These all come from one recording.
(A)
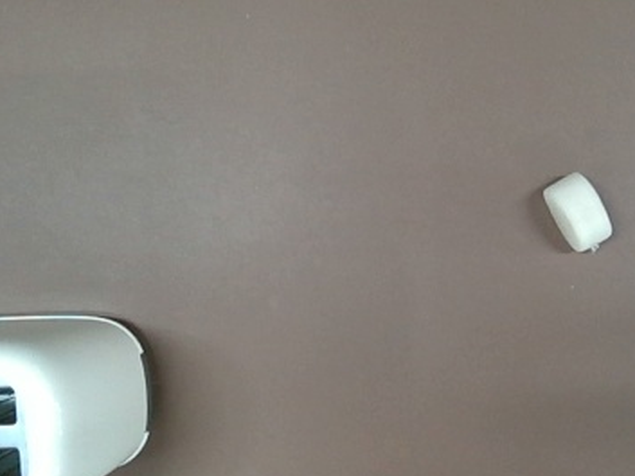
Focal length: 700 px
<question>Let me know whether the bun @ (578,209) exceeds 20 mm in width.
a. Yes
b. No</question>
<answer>a.</answer>
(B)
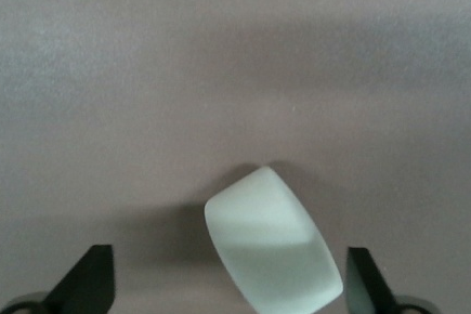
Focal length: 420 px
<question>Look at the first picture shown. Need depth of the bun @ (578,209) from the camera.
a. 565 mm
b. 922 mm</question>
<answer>a.</answer>
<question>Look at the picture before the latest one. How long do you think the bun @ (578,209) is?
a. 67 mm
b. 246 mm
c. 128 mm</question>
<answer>a.</answer>
